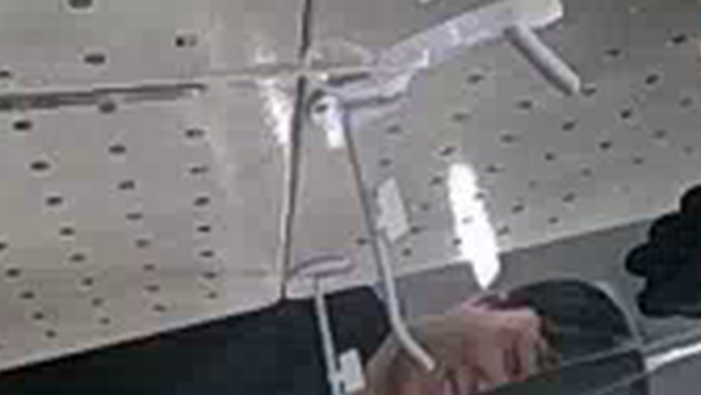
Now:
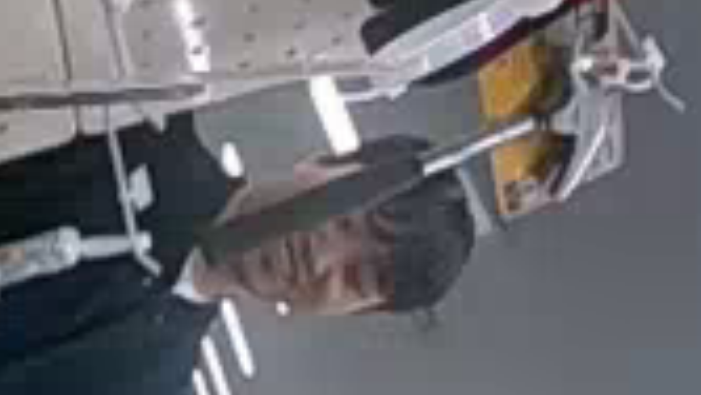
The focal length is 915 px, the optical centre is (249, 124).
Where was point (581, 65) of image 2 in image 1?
out of view
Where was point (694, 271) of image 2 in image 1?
out of view
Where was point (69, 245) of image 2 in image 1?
out of view
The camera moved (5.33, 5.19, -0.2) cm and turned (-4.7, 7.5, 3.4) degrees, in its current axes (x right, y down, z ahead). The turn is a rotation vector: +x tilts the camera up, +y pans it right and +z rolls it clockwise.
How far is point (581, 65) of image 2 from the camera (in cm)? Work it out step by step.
In image 1: out of view, so can't triangulate
Estimated depth ≈ 50.9 cm
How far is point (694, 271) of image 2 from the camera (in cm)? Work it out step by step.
In image 1: out of view, so can't triangulate
Estimated depth ≈ 189.0 cm
